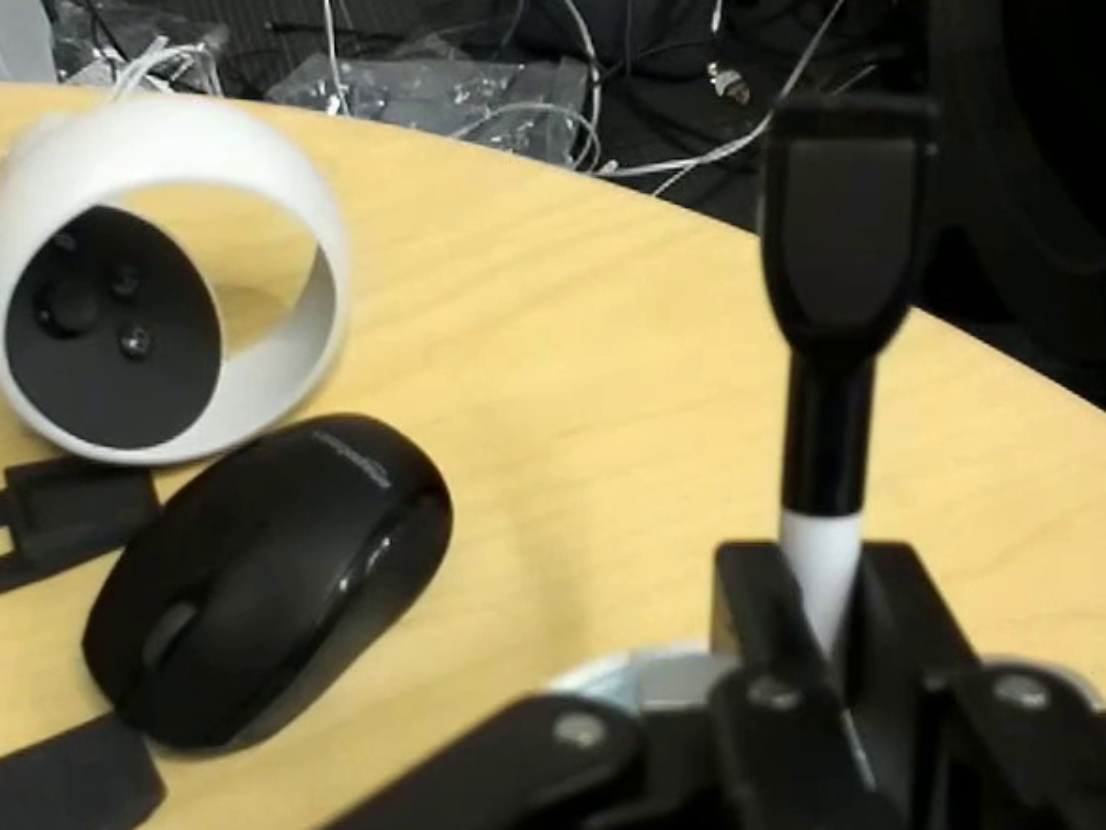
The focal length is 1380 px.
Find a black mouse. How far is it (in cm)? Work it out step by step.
Position in the image: (278, 566)
Edges: (122, 716), (406, 439)
Span in pixels = √((406 - 122)² + (716 - 439)²) = 397 px
Physical span ≈ 9.3 cm
Depth = focal length · physical span / span in pixels = 1380 · 9.3 / 397 = 32.3 cm
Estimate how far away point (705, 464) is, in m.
0.368
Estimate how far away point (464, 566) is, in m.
0.352
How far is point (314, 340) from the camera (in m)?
0.366
